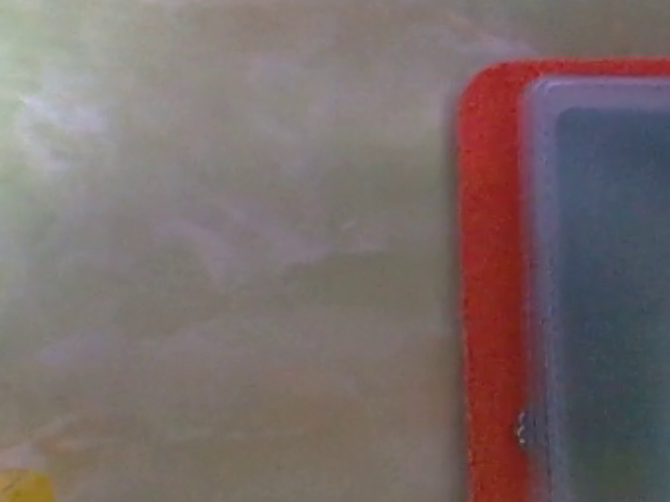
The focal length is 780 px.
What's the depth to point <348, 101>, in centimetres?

11.0 centimetres

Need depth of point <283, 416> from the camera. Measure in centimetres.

10.8 centimetres

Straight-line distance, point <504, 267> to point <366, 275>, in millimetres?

20 millimetres

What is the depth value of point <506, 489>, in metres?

0.110 metres

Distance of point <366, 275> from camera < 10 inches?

yes

